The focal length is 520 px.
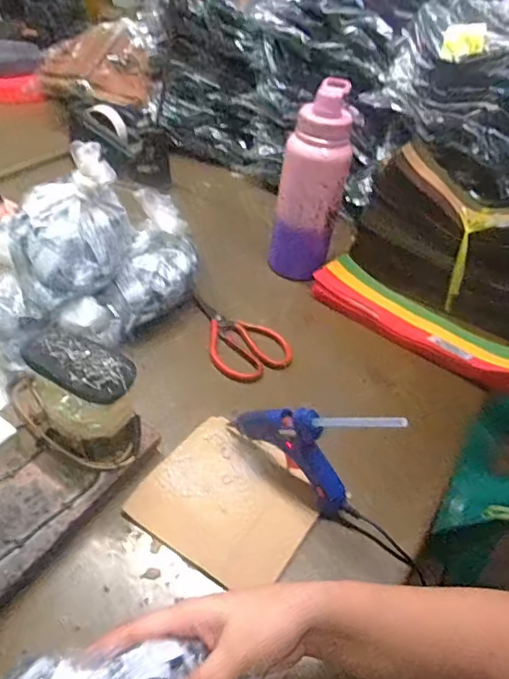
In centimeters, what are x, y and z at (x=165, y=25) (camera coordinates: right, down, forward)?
(-17.0, -59.4, 102.2)

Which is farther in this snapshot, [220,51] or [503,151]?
[220,51]

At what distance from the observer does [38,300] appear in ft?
1.94

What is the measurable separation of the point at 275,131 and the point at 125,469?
2.414 feet

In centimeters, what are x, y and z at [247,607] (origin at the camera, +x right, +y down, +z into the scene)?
(-0.4, 17.6, 32.8)

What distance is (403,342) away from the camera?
2.379 ft

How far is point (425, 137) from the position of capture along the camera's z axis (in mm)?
791

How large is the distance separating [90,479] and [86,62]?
105.0cm

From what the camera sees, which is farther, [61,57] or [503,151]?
[61,57]

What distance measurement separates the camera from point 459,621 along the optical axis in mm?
340

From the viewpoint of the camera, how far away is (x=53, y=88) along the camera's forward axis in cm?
109.8

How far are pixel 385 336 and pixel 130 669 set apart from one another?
0.56m

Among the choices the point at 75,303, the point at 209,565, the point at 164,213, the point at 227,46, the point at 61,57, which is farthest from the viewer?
the point at 61,57

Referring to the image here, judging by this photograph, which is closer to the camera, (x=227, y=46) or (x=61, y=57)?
(x=227, y=46)

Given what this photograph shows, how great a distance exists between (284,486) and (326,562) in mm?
88

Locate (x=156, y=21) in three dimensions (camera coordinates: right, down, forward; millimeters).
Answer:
(-187, -604, 1029)

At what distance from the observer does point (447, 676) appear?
0.33m

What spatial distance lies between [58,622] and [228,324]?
419 millimetres

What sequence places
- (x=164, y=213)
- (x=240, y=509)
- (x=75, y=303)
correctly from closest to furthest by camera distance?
(x=240, y=509)
(x=75, y=303)
(x=164, y=213)

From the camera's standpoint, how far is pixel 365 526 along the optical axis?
0.49m

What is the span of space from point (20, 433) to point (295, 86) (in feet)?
2.48

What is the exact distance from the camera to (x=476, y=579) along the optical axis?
34.35 inches

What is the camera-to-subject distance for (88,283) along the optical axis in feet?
2.04
